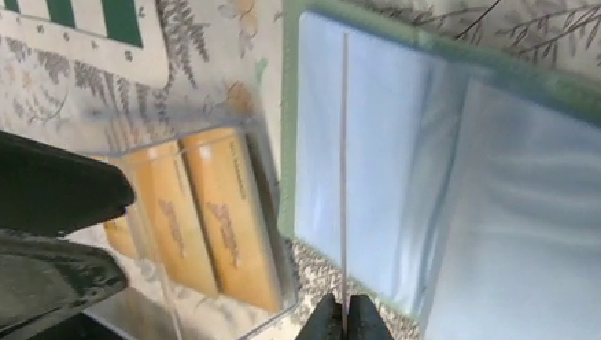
Q: From where this photo was taken, how far away is the spot at pixel (312, 220)? In centimetres, please. Roughly is fine. Format: JSON
A: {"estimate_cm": 24}
Q: What's the depth of the spot at pixel (351, 305) in this frame? In centimetres, please. Roughly is fine. Format: JSON
A: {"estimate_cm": 13}
Q: Distance from the spot at pixel (391, 151) to the spot at pixel (8, 8)? In centimetres, please. Roughly is fine. Format: JSON
A: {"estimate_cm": 34}
Q: closer to camera: the spot at pixel (265, 152) or the spot at pixel (434, 47)? Format: JSON
A: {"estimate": "spot at pixel (434, 47)"}
